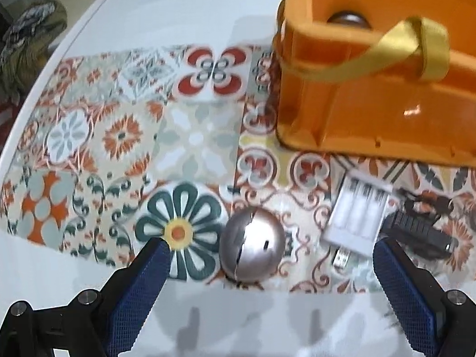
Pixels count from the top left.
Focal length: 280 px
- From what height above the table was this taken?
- The camera is at 247 mm.
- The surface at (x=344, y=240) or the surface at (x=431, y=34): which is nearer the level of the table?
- The surface at (x=344, y=240) is lower.
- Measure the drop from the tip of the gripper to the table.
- The tips are 114 mm up.
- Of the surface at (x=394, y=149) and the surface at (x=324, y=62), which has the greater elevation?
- It's the surface at (x=324, y=62).
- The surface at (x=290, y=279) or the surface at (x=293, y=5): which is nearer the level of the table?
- The surface at (x=290, y=279) is lower.
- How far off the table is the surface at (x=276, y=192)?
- It's 0 mm up.
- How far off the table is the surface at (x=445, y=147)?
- It's 19 mm up.
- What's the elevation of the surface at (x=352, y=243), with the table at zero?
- Its height is 17 mm.
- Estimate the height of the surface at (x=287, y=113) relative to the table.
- Its height is 20 mm.
